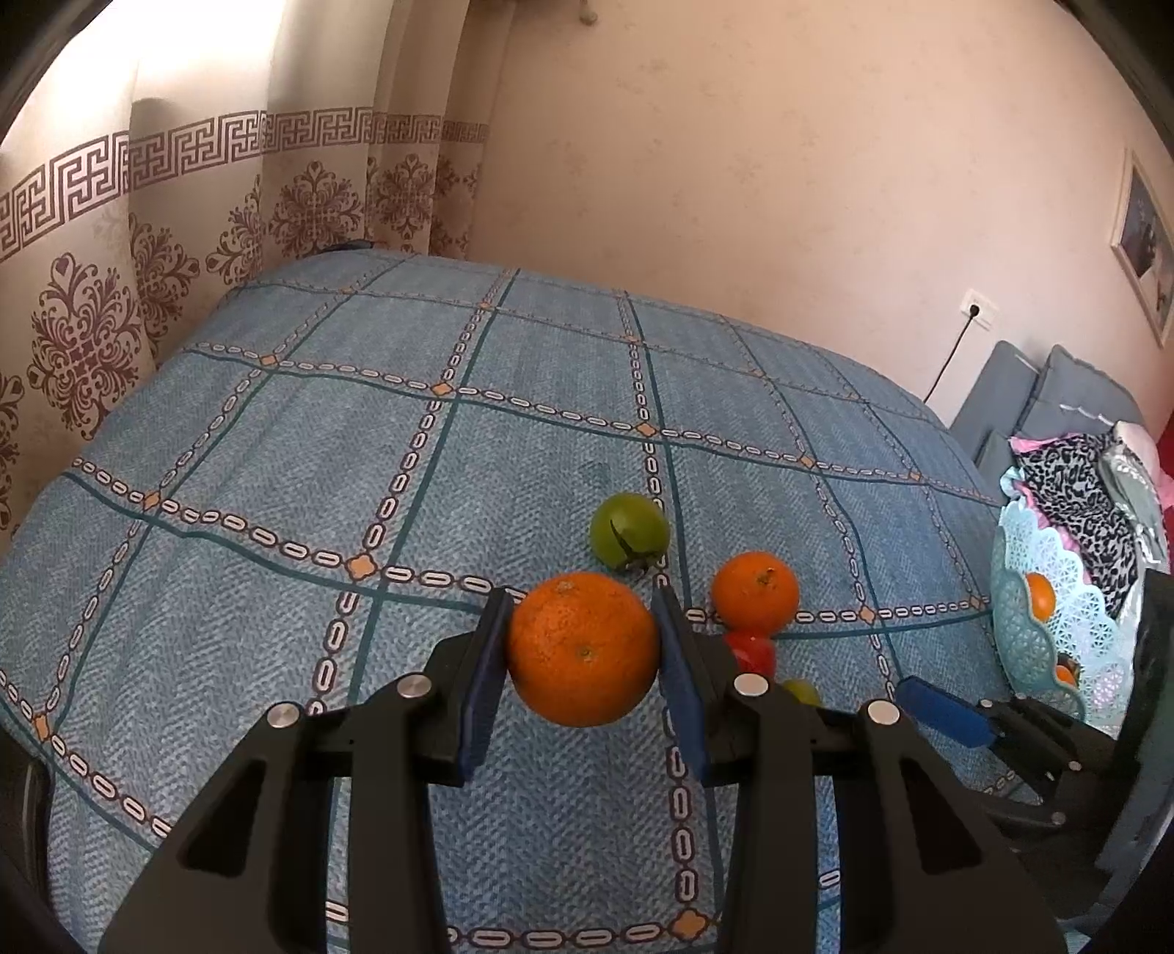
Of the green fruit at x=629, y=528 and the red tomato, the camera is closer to the red tomato.
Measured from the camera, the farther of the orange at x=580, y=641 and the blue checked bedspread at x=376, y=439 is the blue checked bedspread.
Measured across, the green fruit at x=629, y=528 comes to 3.4 cm.
